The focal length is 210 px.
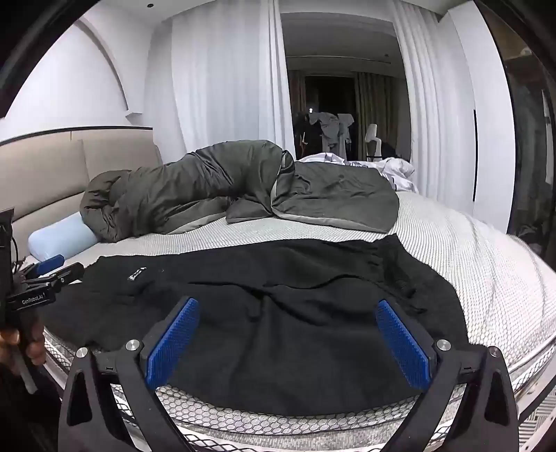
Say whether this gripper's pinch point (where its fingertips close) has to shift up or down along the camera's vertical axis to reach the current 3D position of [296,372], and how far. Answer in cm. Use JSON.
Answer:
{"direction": "down", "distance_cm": 10.5}

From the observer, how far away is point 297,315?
0.256 metres

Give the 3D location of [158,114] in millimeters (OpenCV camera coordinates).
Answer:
(-1442, -1405, 1841)

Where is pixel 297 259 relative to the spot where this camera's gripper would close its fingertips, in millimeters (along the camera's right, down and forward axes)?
(29, 11, 303)

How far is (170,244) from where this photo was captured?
0.683 metres

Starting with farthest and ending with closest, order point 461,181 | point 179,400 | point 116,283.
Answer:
point 461,181 > point 116,283 > point 179,400

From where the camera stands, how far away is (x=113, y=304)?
0.308 metres

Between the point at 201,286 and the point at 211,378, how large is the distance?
0.164m

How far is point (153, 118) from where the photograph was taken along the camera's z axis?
185.8 centimetres

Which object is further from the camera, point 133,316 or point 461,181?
point 461,181

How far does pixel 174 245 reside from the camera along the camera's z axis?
0.675 meters

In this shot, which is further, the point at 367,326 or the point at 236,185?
the point at 236,185

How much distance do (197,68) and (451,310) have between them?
8.434ft

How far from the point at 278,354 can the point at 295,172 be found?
3.175 feet

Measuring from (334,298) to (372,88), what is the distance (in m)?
4.922

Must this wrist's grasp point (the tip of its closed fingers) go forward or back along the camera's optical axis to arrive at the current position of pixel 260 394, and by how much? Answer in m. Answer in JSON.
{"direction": "forward", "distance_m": 0.040}

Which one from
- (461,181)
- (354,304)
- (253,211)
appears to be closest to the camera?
(354,304)

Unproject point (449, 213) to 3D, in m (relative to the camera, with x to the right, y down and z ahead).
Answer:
(0.674, -0.094, 0.658)

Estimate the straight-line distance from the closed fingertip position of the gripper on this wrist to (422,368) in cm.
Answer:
9.1

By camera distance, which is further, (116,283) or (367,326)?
(116,283)

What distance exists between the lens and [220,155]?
0.967 m

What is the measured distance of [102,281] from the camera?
0.387 metres

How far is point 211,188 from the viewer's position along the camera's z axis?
94.7 cm

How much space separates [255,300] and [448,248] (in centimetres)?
47.9

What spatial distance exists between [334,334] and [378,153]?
9.317 ft

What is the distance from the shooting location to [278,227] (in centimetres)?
74.1

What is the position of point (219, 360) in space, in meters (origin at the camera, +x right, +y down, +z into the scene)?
(-0.074, 0.144, 0.210)
